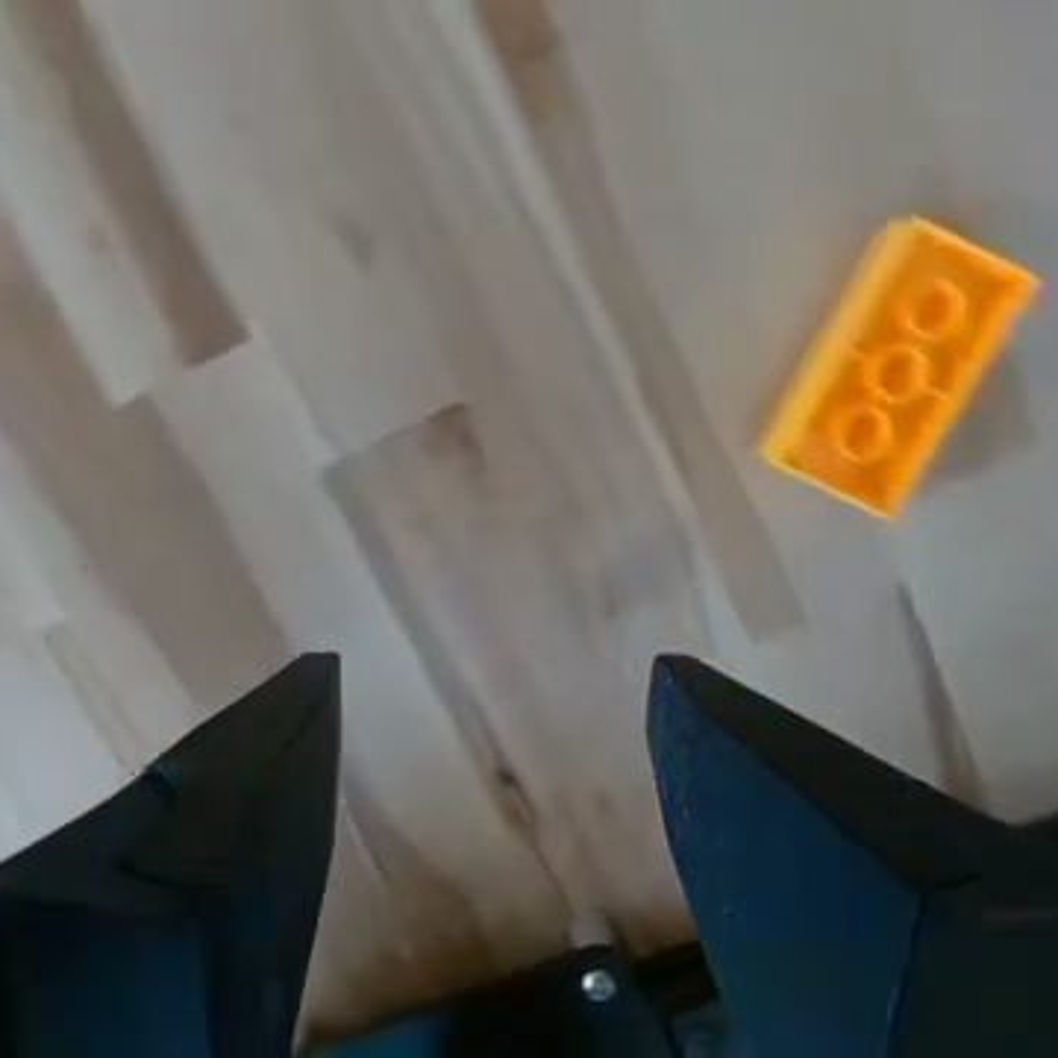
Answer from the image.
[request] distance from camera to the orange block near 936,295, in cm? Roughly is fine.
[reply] Around 22 cm.
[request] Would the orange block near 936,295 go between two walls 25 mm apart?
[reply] no
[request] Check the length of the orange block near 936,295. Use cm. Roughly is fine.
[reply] 6 cm or so.
